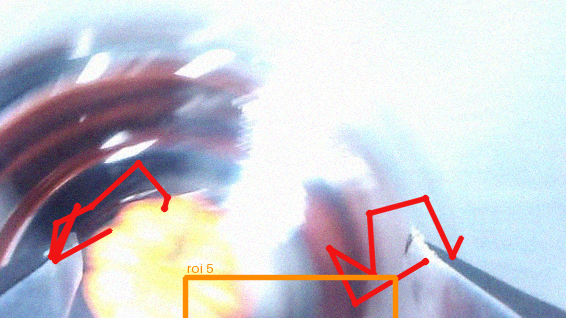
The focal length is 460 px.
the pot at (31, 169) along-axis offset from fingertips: 12.1 cm.
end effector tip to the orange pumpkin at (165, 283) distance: 9.0 cm.
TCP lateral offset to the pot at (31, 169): 11.6 cm to the left.
